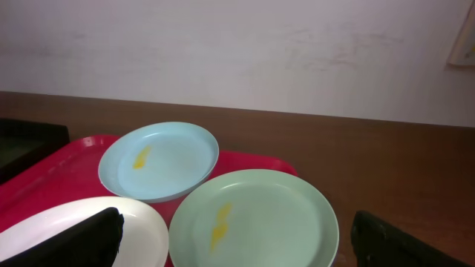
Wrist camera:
Input: Sorting the image centre and the red tray located at (60, 181) by x ascending, which comes first, the object or the centre?
Output: the object
Input: If the camera were level and pointing due north, would the red tray located at (60, 181) be toward the east or west?
Output: west
